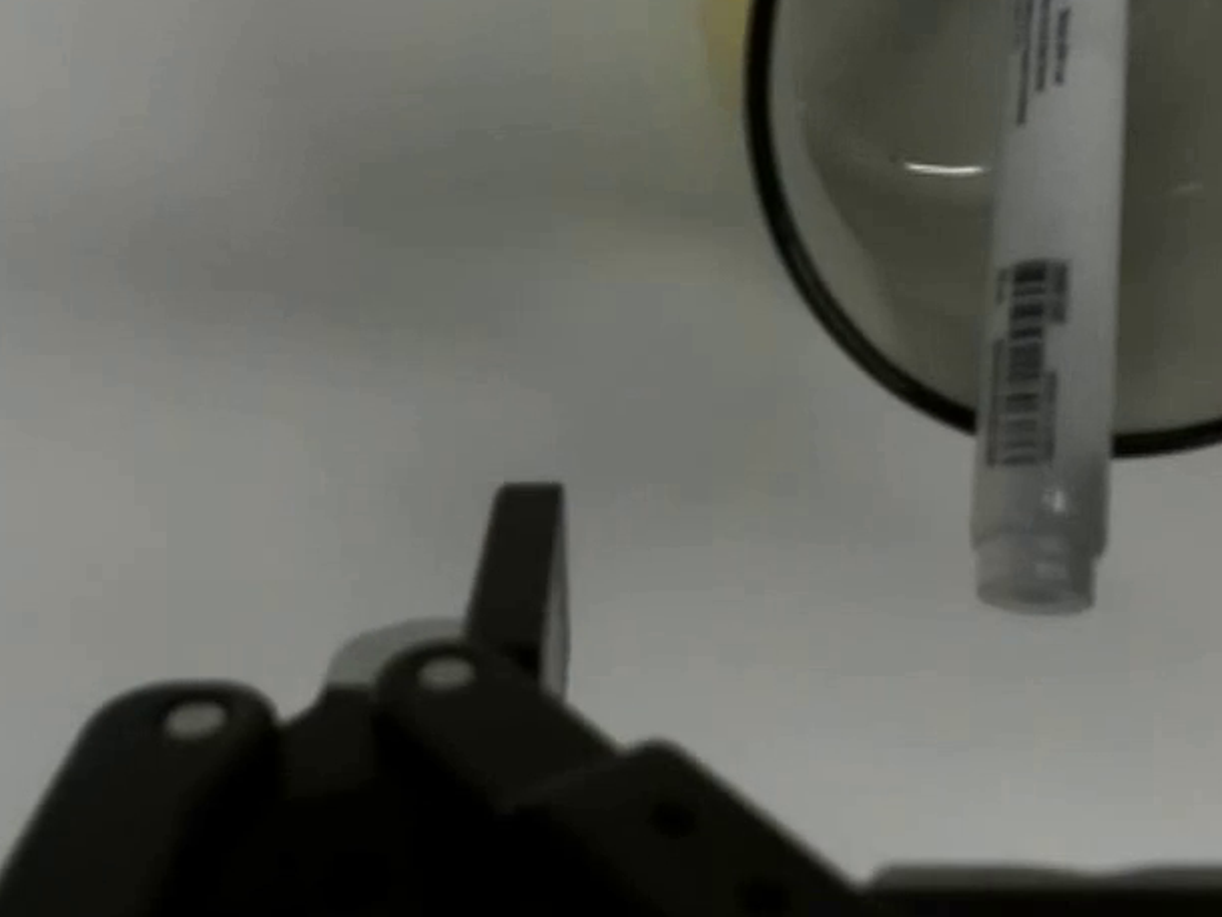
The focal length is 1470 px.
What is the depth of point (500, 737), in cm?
11.0
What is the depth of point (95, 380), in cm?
25.7
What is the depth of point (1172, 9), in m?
0.231
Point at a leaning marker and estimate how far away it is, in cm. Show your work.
Location: (1062, 153)
Edges: (1000, 151), (1123, 154)
Span in the image = sqrt((1123 - 1000)**2 + (154 - 151)**2) = 123 px
Real span ~ 1.4 cm
Distance = focal length * real span / span in the image = 1470 * 1.4 / 123 = 16.7 cm
